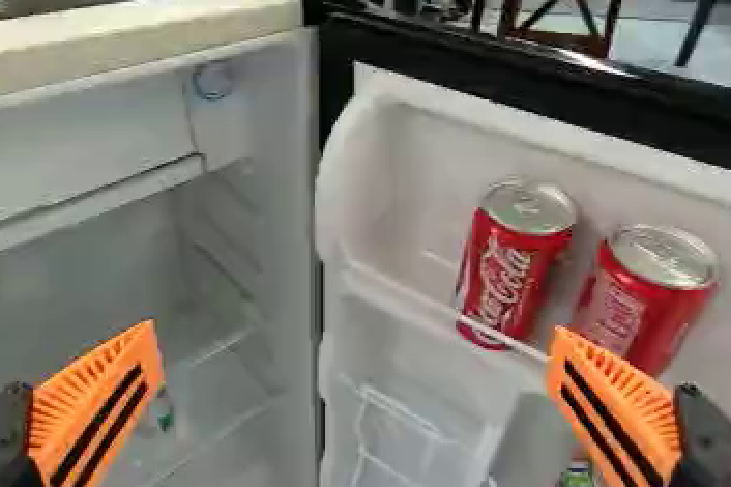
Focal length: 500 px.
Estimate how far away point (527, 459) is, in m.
0.419
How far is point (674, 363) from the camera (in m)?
0.297
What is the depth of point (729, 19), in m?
3.317
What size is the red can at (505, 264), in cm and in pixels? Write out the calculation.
Physical span ≈ 9.2 cm
Edges: (480, 321), (542, 183)
Span in pixels = √((542 − 480)² + (321 − 183)²) = 151 px
